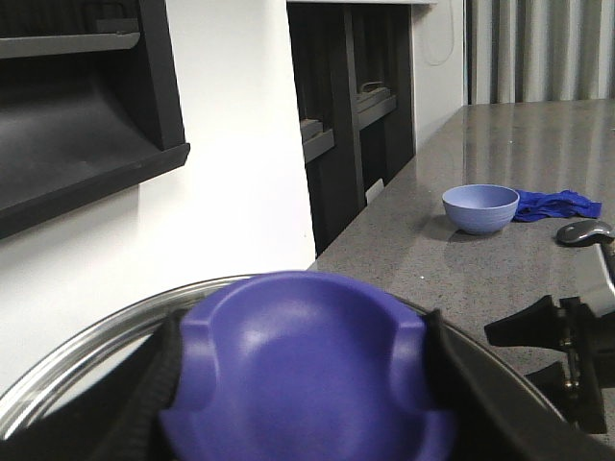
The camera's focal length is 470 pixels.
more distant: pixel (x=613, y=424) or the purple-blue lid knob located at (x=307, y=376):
Pixel (x=613, y=424)
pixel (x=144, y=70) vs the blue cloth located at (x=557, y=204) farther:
The blue cloth located at (x=557, y=204)
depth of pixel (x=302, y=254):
882 millimetres
